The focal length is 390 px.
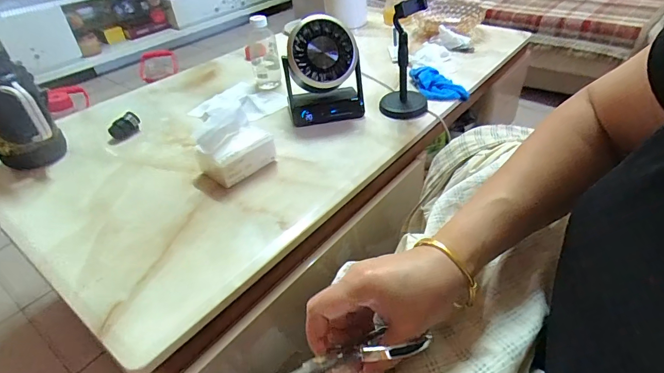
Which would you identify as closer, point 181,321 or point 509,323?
point 509,323

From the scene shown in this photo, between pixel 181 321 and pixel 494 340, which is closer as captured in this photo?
pixel 494 340

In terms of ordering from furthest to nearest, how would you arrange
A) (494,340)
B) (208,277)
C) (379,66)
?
(379,66)
(208,277)
(494,340)

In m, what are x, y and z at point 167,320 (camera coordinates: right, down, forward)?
(-0.206, 0.170, 0.505)

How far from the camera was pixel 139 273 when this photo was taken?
1.892 ft

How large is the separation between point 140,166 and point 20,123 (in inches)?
8.07

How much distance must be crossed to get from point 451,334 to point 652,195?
190 millimetres

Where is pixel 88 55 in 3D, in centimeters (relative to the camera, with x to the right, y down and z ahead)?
(-124.8, -67.1, 208.0)

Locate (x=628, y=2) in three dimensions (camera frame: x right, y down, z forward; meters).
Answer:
(1.348, -0.835, 1.708)

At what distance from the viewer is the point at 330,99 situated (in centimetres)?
87.8

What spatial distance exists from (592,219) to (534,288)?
0.10 metres

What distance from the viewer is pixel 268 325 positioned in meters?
0.88

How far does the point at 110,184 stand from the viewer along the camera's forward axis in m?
0.73

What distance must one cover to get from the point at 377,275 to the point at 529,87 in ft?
5.40

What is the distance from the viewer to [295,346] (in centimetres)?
89.2

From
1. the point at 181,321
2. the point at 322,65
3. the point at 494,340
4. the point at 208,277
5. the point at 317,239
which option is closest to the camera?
the point at 494,340

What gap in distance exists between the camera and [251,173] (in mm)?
739

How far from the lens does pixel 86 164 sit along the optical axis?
788 mm

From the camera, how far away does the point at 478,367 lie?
301 mm

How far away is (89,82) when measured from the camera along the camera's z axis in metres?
2.19

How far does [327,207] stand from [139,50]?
2130 millimetres

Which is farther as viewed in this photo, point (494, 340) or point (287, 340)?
point (287, 340)

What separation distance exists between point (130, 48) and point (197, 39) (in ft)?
1.54
